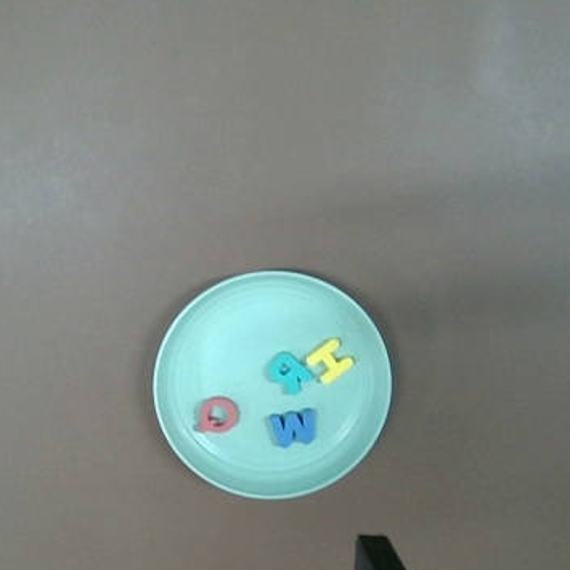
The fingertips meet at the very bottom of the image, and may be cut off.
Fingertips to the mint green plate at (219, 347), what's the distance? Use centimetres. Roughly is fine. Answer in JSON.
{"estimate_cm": 38}
